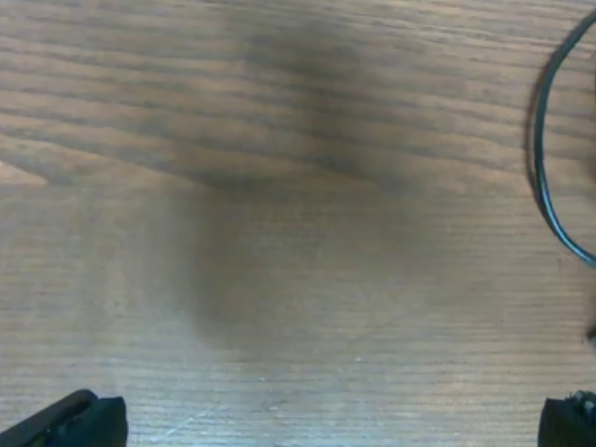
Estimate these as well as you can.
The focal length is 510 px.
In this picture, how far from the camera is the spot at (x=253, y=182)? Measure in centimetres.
25.6 cm
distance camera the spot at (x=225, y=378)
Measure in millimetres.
234 mm
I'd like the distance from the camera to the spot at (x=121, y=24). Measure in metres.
0.272 m
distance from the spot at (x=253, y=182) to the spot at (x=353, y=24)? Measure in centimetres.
10.6 cm
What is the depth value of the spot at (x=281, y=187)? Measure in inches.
10.1 in
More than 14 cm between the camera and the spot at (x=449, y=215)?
yes
